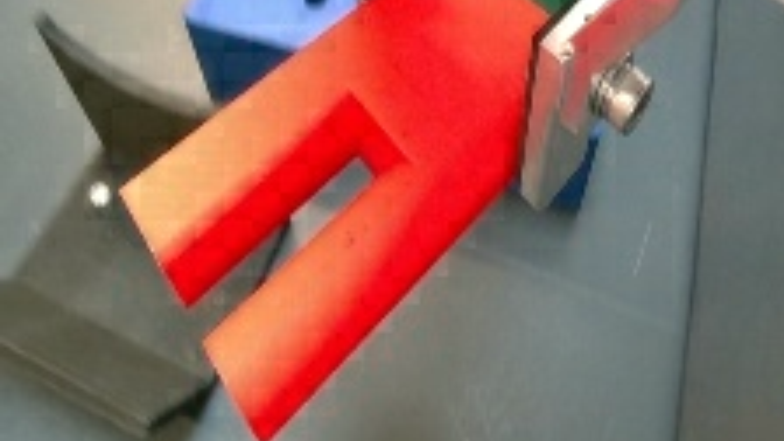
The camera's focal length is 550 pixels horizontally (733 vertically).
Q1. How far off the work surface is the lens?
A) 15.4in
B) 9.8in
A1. B)

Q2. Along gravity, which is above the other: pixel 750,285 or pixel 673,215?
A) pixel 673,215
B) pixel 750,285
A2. B)

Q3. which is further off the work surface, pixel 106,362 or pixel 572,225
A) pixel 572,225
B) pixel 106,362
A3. B)

